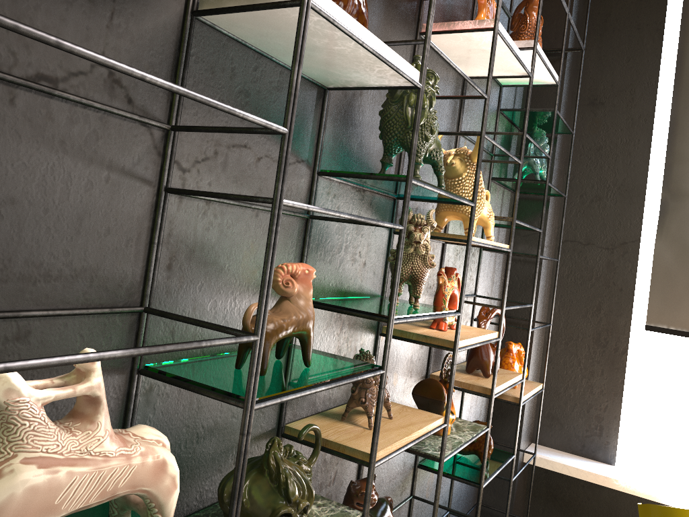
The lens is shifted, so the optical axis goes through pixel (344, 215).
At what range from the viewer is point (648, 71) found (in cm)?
330

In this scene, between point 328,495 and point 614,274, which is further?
point 614,274

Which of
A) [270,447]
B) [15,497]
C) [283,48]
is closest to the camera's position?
[15,497]

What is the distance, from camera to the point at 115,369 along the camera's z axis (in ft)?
3.45

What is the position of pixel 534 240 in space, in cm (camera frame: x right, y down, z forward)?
(103, 14, 322)

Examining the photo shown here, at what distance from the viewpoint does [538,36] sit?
2.46m

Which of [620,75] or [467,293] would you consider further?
[620,75]

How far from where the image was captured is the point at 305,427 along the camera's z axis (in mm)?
1358

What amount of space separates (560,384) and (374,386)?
84.7 inches

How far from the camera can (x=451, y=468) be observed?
2356 mm

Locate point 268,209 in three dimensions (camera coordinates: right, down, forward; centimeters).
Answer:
(-18, -1, 137)

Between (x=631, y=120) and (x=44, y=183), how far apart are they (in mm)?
3203

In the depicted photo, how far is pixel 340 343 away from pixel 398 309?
258mm

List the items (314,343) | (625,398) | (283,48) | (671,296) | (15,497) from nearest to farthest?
(15,497) → (283,48) → (314,343) → (671,296) → (625,398)

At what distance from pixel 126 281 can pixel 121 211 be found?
0.13m

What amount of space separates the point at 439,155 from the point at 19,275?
1.14 metres

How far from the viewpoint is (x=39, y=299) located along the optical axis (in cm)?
91

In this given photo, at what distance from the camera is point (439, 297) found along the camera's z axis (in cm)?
203

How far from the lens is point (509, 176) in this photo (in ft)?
10.3

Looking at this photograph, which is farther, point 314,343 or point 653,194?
point 653,194

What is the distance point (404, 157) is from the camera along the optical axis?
1.97 m

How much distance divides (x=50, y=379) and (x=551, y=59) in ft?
10.2

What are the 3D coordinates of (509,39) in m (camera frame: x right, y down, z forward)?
(0.56, -0.59, 2.01)
